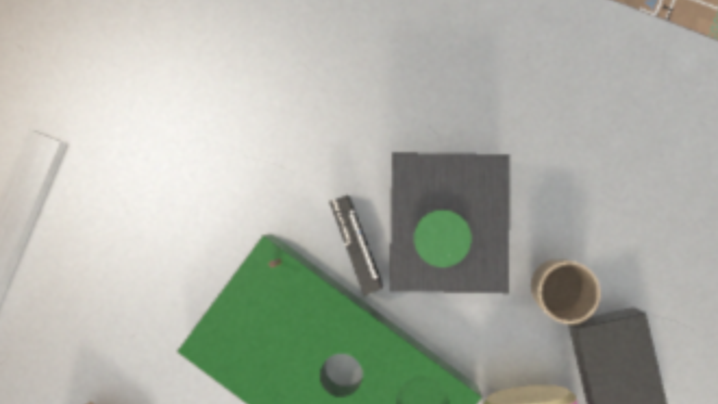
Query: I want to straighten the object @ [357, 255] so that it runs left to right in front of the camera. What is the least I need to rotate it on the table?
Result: About 69 deg.
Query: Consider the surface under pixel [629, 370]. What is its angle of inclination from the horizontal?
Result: About 0 deg.
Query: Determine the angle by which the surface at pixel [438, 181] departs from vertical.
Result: About 90 deg.
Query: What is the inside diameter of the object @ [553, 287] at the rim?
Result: About 4 cm.
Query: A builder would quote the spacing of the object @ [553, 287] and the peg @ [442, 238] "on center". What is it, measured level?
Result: About 9 cm.
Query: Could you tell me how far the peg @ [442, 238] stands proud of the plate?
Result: About 1 cm.
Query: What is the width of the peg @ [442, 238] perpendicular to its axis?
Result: About 4 cm.
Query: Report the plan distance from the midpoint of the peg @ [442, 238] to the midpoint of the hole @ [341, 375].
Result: About 12 cm.
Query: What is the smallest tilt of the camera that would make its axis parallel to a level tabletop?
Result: About 86 deg.
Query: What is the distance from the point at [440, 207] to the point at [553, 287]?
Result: About 13 cm.
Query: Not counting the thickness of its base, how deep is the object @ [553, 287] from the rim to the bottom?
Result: About 5 cm.
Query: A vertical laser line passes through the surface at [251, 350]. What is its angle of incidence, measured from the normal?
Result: About 0 deg.
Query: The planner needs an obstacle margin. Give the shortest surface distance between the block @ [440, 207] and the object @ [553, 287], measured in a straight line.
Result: About 2 cm.
